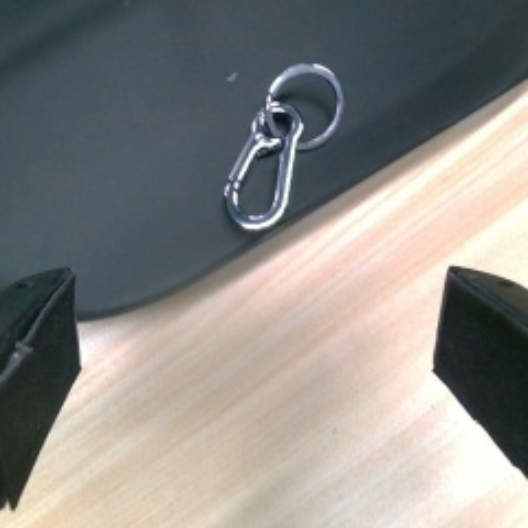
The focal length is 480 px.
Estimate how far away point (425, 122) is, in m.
0.185
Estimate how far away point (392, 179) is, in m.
0.184
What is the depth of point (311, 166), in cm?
18.1
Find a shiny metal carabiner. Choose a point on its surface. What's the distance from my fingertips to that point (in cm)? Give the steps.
Where the fingertips would meet: pixel (252, 295), depth ≈ 11.4 cm
Shiny metal carabiner: pixel (265, 144), depth ≈ 17.7 cm
Forward = object depth - fingertip depth = 17.7 - 11.4 = 6.3 cm
Right of the fingertips ≈ 1.0 cm
Down from the fingertips ≈ -5.2 cm
Total distance = √(forward² + right² + down²) = √(6.3² + 1.0² + (-5.2)²) = 8.2 cm
